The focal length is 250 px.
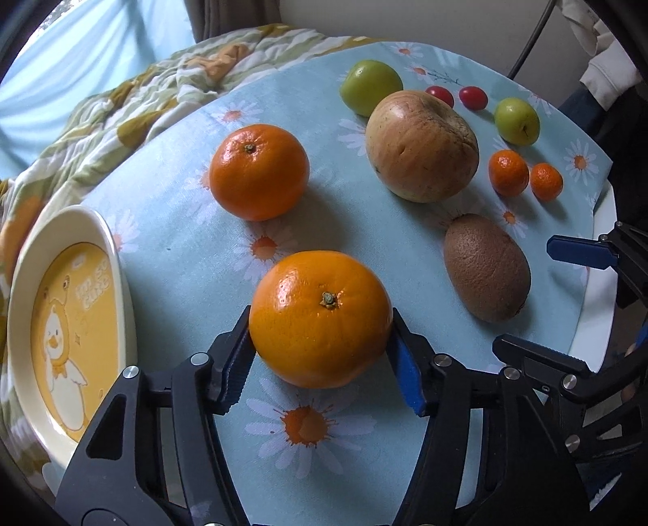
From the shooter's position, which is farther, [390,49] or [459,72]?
[390,49]

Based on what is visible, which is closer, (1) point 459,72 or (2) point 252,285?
(2) point 252,285

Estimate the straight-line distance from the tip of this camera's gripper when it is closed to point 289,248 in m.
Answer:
0.041

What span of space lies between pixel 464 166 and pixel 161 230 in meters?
0.192

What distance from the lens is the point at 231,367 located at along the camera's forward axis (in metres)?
0.072

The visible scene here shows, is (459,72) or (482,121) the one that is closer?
(482,121)

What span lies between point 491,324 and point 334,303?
0.112 m

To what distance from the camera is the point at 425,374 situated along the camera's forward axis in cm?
7.0

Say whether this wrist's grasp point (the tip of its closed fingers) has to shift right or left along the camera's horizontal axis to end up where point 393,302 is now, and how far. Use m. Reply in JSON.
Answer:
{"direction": "right", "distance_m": 0.039}

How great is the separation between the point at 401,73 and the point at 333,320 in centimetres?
30.5

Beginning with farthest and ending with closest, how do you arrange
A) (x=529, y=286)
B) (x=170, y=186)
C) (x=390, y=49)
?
(x=390, y=49), (x=170, y=186), (x=529, y=286)

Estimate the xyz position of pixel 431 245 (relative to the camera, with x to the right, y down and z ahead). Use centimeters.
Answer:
(6.8, -0.1, 14.4)

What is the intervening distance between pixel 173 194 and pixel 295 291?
0.139 meters

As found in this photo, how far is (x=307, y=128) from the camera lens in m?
0.188

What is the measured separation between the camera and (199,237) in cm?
14.5

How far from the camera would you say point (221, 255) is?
0.140m

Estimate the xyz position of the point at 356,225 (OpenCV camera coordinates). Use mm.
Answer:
(21, -13, 149)

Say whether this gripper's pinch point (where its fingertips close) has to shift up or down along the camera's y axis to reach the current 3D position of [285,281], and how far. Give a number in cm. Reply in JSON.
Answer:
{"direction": "up", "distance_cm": 2.3}

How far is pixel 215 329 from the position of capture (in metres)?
0.122

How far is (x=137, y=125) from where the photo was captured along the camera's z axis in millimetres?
419

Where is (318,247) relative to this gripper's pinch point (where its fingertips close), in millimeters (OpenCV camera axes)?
(-2, -35, 12)

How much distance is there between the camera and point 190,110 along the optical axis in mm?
382

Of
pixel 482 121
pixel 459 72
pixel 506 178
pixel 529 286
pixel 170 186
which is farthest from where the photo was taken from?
pixel 459 72

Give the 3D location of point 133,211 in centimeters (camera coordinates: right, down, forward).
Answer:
(-14.9, -2.8, 15.4)

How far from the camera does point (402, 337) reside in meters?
0.090

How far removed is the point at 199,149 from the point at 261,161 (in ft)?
0.339
